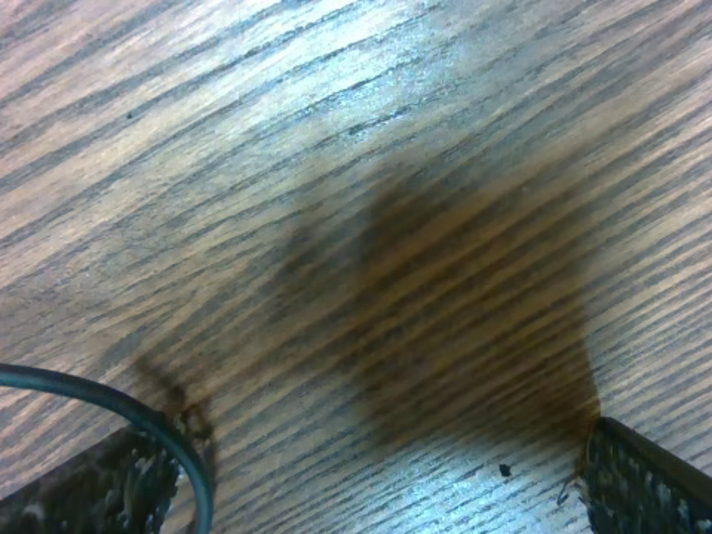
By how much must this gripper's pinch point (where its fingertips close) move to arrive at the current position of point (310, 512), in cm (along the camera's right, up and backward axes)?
(-1.6, -1.8, -0.9)

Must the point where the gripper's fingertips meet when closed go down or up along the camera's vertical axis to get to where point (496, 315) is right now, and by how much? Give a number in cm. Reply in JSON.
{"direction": "up", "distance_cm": 2.5}

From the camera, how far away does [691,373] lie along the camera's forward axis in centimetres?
9.1

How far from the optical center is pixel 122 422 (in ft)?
0.340

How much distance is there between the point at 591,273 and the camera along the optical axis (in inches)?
3.51

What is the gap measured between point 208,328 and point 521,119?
7.2 centimetres

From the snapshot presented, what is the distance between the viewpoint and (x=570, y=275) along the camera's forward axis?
0.090 meters

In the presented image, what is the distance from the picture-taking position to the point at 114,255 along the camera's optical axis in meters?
0.098

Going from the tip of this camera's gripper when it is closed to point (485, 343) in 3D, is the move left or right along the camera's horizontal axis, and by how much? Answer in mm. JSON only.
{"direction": "right", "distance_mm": 19}

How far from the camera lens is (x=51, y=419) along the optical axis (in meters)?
0.105

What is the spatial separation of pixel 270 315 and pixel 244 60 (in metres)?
0.048

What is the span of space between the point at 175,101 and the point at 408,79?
43mm

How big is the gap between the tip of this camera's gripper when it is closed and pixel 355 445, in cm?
0.9

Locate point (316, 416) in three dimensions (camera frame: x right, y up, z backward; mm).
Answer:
(-8, -31, -100)

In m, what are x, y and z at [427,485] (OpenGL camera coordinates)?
(0.015, -0.046, -0.100)

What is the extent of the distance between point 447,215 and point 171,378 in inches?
2.55

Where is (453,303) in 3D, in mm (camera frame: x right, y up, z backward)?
(19, -7, -93)

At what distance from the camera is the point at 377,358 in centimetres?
9.6

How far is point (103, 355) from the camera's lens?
0.102m

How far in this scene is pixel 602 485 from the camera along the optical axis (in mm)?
84

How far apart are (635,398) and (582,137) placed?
5.3cm

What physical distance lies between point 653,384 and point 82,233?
0.117 meters
